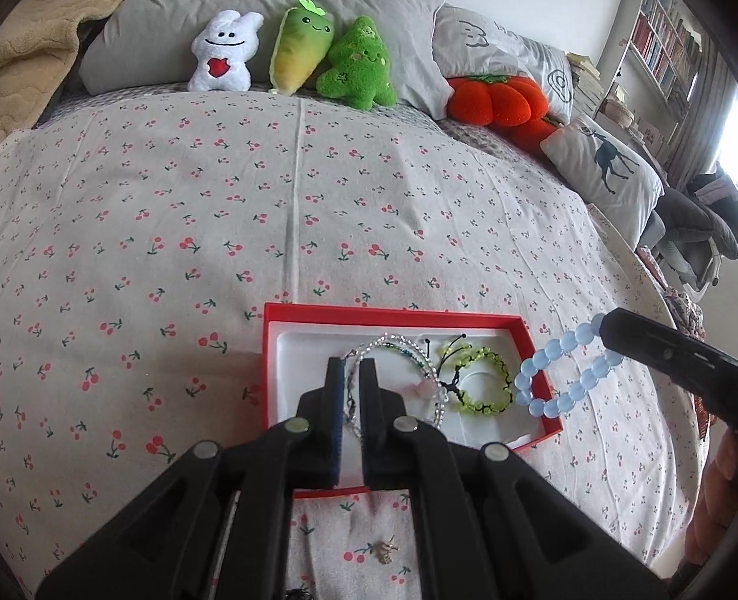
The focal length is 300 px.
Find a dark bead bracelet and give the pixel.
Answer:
(425, 359)

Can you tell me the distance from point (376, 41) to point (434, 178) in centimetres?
33.3

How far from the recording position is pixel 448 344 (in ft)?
0.606

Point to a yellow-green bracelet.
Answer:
(485, 383)

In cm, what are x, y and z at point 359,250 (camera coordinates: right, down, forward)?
(-0.8, -4.2, 24.7)

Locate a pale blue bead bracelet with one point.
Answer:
[564,371]

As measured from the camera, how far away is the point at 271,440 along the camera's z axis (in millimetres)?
71

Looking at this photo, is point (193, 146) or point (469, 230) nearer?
point (193, 146)

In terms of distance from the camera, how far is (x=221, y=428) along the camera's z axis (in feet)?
0.455

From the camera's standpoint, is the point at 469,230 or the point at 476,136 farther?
the point at 476,136

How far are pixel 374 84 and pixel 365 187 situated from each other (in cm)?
30.5

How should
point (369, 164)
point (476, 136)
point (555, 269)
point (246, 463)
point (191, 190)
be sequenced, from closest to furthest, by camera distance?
1. point (246, 463)
2. point (191, 190)
3. point (369, 164)
4. point (555, 269)
5. point (476, 136)

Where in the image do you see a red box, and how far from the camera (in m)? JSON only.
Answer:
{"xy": [392, 314], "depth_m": 0.165}

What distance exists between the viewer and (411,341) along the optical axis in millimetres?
175

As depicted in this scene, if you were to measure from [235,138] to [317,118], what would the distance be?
0.112m

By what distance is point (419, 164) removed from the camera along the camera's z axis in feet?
1.154

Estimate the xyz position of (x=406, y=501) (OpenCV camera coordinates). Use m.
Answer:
(0.024, 0.122, 0.148)

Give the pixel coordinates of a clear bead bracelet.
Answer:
(385, 340)

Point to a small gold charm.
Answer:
(385, 551)

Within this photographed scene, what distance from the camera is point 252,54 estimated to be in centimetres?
36.2

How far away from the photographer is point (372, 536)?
13.1 cm

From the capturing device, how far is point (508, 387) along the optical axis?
0.589 ft

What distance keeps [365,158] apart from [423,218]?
0.328ft
